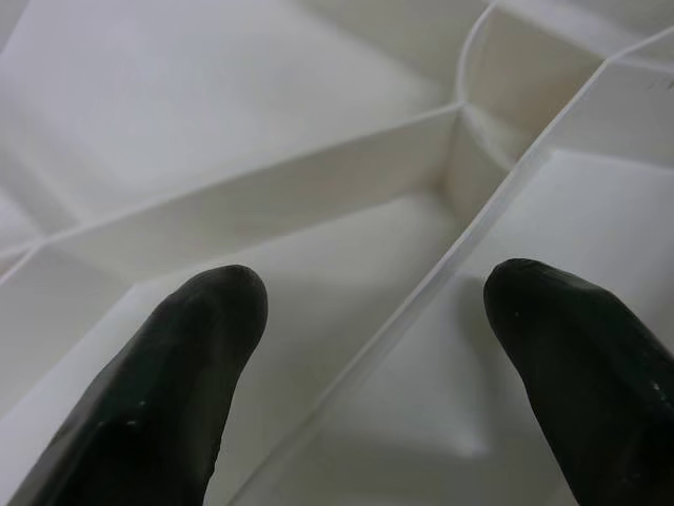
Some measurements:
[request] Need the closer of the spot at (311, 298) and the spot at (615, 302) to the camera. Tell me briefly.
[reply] The spot at (615, 302), it seems.
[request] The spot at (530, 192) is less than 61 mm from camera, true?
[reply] no
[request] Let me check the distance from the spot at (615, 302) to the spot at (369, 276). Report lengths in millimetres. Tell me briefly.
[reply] Roughly 61 mm in a straight line.
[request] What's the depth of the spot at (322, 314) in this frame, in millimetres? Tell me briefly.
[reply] The camera is 116 mm from the spot at (322, 314).
